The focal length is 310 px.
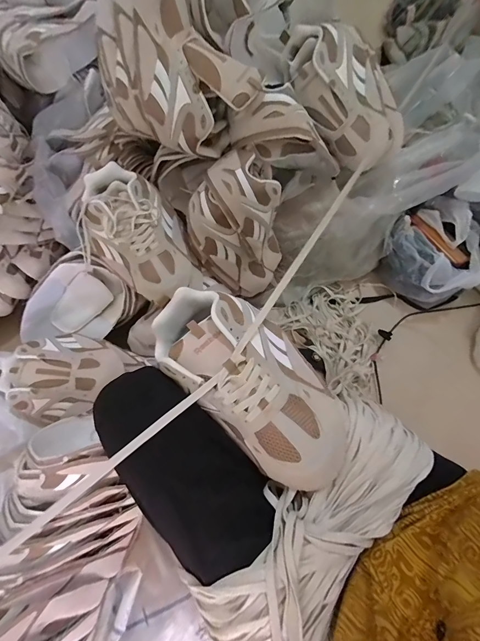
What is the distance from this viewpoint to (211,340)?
1.154 feet

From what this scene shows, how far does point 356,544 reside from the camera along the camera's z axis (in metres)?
0.29

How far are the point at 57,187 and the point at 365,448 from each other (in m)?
0.77

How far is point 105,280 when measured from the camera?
0.72 meters

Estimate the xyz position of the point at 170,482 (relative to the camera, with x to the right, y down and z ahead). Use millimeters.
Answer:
(-69, 160, 306)

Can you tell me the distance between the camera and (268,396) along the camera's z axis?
335 millimetres

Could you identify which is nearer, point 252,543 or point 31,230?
point 252,543

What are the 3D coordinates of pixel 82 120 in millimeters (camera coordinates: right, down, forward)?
(-360, -456, 708)

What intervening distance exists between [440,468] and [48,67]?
3.587ft

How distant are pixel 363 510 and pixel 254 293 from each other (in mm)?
487

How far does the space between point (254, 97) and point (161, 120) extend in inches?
6.15

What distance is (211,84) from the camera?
0.47m

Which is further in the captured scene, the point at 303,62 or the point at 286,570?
the point at 303,62

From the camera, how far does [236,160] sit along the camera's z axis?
53.6 centimetres

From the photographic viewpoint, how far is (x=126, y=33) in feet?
1.59

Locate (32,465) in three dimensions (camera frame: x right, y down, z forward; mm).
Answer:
(-313, 218, 467)

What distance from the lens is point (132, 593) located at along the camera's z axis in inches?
19.53

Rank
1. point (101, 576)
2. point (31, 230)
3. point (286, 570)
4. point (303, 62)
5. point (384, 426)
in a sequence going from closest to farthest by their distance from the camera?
point (286, 570) < point (384, 426) < point (101, 576) < point (303, 62) < point (31, 230)

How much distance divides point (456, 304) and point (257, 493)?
2.377 feet

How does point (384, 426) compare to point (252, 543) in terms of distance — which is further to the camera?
point (384, 426)

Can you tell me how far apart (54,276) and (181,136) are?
39.8cm

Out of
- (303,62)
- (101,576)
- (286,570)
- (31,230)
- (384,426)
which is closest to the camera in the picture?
(286,570)

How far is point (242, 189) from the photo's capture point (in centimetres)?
53.5
